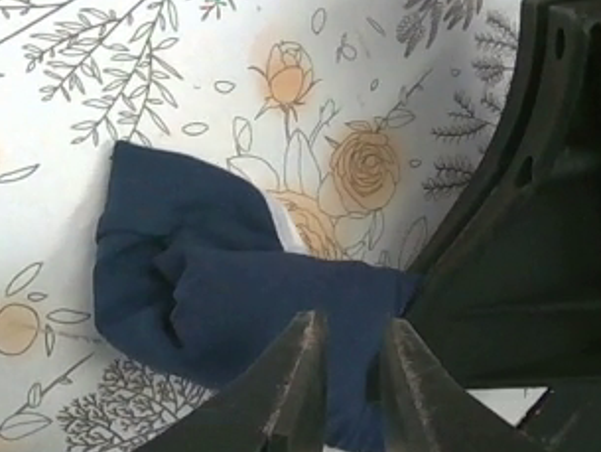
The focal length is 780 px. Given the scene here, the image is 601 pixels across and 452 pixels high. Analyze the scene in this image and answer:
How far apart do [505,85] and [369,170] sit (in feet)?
0.231

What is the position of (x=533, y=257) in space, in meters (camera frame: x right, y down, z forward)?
(0.063, 0.009, 0.205)

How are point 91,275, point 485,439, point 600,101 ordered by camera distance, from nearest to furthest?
point 485,439 → point 600,101 → point 91,275

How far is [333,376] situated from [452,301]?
39 mm

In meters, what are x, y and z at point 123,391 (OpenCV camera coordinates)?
(-0.047, 0.044, 0.208)

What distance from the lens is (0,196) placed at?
0.637 feet

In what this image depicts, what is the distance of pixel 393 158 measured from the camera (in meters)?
0.254

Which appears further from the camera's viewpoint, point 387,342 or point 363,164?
point 363,164

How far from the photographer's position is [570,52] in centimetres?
17.6

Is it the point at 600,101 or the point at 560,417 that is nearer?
the point at 600,101

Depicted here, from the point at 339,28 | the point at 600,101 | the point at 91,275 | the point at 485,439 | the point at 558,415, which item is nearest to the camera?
the point at 485,439

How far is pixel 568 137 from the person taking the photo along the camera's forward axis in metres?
0.188

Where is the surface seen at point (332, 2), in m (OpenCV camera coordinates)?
(0.010, -0.070, 0.244)

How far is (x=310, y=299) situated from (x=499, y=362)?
5.9 cm

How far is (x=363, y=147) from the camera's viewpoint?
24.8 centimetres

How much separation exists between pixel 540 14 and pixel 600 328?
0.088m

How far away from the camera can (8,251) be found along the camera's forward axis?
0.195 metres

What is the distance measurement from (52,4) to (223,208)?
0.067 m

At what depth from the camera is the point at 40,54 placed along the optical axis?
0.199m

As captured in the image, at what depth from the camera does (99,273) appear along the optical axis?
0.200 meters

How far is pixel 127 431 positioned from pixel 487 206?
0.114 meters

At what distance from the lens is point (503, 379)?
0.215 meters
